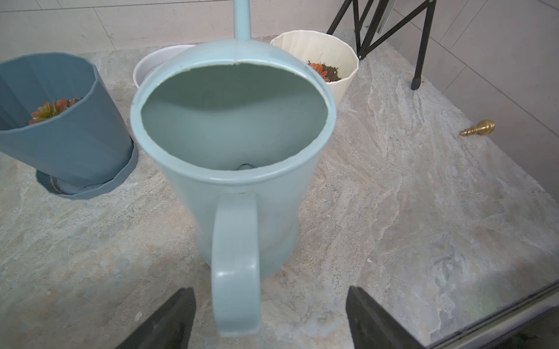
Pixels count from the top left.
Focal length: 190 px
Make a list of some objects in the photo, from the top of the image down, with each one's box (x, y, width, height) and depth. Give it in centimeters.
- cream plastic flower pot: [270, 30, 89, 76], 37.2 cm
- blue plastic flower pot: [0, 53, 137, 136], 23.8 cm
- succulent plant: [29, 98, 52, 27], 24.1 cm
- brass nozzle: [460, 120, 35, 16], 40.3 cm
- blue plant saucer: [36, 141, 102, 59], 29.1 cm

